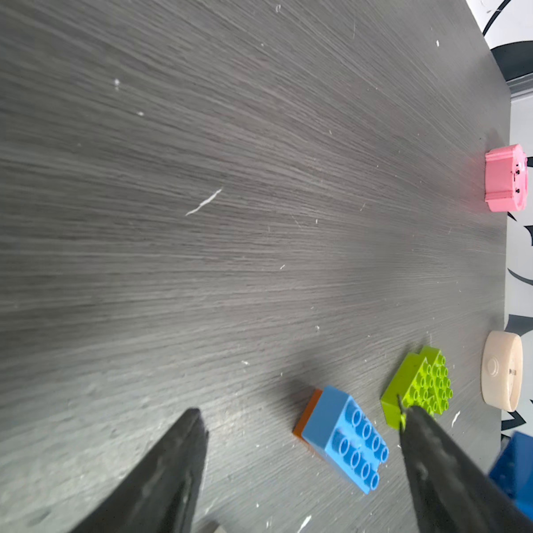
(1) left or right of the gripper, the lime-green brick @ <419, 383>? Format: JSON
Solution: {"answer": "right"}
(2) left or right of the gripper, the blue brick @ <339, 431>? Format: JSON
Solution: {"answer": "right"}
(3) Depth reading at the lime-green brick @ <419, 383>, in cm? Roughly is fine. Format: JSON
Solution: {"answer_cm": 28}
(4) Teleop check — nudging the hand 2.2 cm forward, would it still be short of the blue brick @ <339, 431>? Format: JSON
Solution: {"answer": true}
